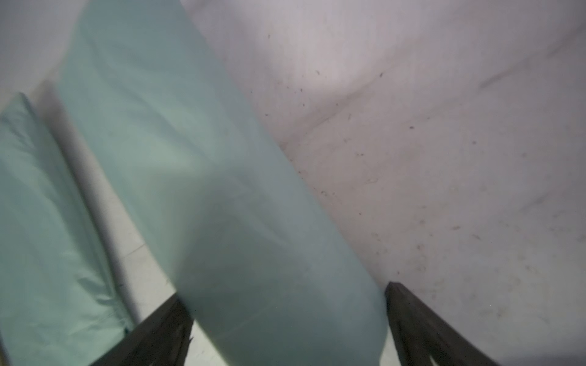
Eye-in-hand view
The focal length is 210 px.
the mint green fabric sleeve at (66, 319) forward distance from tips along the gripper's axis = 1.3 centimeters
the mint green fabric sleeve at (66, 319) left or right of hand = left
